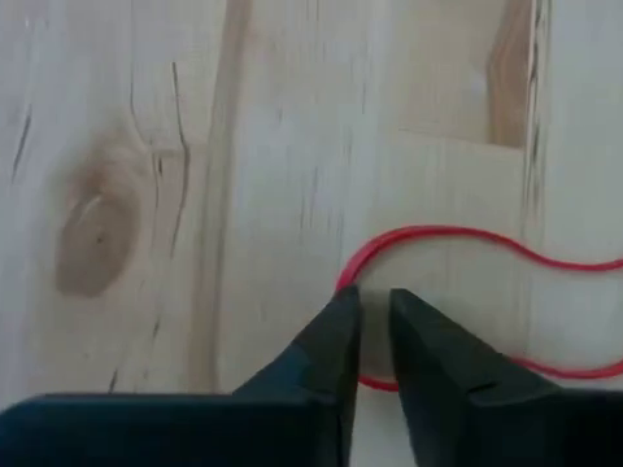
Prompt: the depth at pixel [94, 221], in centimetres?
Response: About 9.0 cm.

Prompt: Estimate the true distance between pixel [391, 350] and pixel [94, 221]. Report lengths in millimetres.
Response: About 71 mm.

